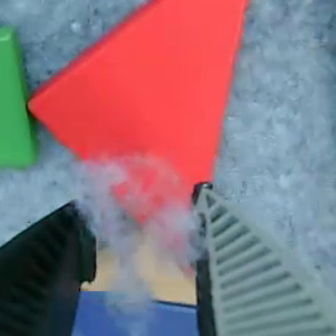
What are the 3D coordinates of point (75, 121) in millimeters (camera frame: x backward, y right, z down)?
(-132, -23, -11)

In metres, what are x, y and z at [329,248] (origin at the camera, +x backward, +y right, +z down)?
(-0.169, 0.048, 0.023)

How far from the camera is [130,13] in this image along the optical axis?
12.8cm

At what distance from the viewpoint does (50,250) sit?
110mm

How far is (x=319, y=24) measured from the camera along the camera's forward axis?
133mm

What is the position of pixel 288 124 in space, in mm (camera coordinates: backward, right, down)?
(-146, 31, -12)

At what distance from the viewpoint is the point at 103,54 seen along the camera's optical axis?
0.123 m

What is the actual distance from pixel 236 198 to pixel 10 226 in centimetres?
6.5

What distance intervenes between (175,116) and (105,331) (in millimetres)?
74

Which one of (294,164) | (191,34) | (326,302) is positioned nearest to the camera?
(326,302)

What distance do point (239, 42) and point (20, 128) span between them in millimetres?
58

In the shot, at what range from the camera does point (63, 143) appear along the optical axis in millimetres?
136

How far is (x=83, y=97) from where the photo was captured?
0.129 meters

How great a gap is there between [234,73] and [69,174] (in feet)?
0.171

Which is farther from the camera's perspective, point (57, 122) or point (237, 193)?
point (237, 193)

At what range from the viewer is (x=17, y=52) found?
0.124 metres

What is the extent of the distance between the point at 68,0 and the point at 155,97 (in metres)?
0.031

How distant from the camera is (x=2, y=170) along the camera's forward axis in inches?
5.83

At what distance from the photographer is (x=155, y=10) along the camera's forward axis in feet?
0.389

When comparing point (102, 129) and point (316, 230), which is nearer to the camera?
point (102, 129)

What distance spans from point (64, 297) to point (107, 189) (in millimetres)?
28

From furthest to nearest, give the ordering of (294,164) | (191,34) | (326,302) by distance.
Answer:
(294,164) → (191,34) → (326,302)

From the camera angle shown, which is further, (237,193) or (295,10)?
(237,193)
